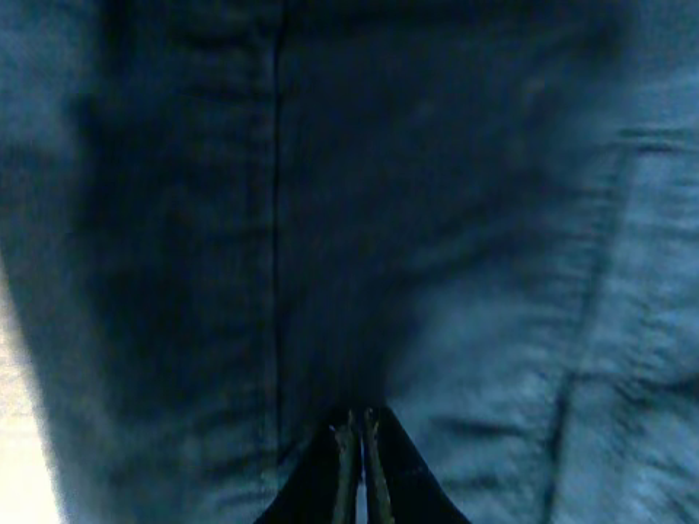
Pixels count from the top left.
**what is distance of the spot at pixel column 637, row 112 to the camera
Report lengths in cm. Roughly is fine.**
Looks like 9 cm.

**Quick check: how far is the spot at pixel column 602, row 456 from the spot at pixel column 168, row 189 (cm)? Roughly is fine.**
Looks like 11 cm.

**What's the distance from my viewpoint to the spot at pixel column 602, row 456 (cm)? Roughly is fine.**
The camera is 10 cm from the spot at pixel column 602, row 456.

